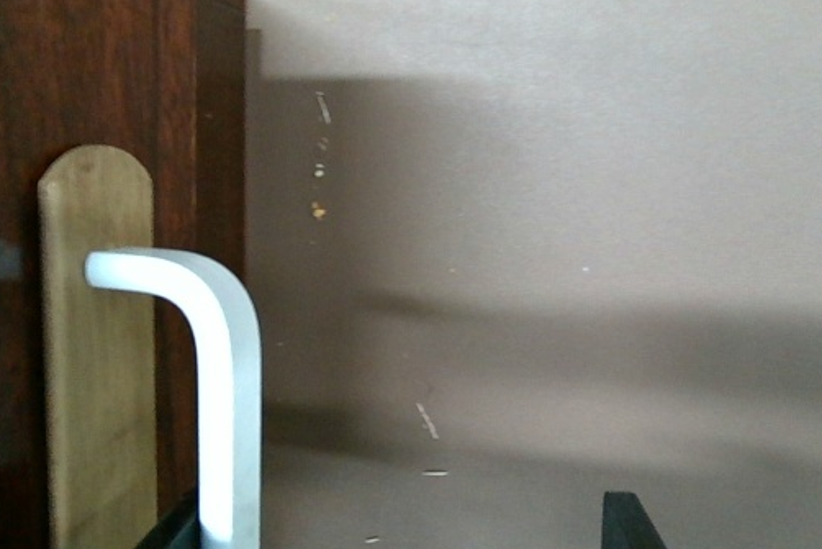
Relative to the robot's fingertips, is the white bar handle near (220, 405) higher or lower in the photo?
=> Higher.
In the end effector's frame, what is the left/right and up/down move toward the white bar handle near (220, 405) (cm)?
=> 3.6 centimeters to the left / 3.8 centimeters up.
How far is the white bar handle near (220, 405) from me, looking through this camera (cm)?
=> 12.5 centimeters.
